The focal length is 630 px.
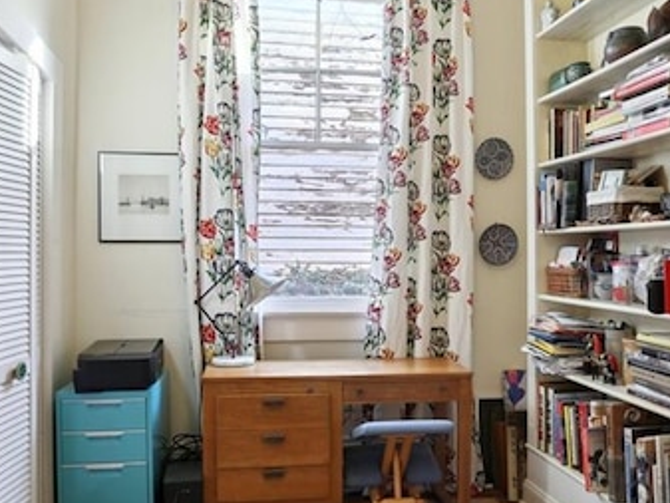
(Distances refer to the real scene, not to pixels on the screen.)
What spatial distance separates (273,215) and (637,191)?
171 cm

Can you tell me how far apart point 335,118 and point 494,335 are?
55.6 inches

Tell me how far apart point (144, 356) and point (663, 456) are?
6.35 feet

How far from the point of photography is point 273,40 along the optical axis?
3231 mm

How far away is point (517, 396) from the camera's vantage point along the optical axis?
320 cm

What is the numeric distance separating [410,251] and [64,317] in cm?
162

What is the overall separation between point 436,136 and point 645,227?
127 cm

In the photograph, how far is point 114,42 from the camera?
3.08 m

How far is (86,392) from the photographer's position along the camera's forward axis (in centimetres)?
252

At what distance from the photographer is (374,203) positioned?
320 cm

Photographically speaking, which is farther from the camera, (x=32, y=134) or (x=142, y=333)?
(x=142, y=333)

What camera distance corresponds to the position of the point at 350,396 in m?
2.68

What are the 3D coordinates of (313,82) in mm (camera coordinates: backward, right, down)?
(-3249, -106, -867)

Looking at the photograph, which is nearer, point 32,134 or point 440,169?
point 32,134

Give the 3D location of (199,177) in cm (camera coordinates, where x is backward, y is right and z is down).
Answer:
(-299, -63, -34)

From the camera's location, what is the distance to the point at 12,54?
2.19 meters

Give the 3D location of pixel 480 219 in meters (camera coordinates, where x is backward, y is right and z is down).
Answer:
(-3.25, 0.77, -0.16)

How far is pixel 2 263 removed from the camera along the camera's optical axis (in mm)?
2086

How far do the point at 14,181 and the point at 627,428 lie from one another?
92.2 inches

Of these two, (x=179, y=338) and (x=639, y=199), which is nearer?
(x=639, y=199)

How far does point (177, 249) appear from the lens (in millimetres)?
3066
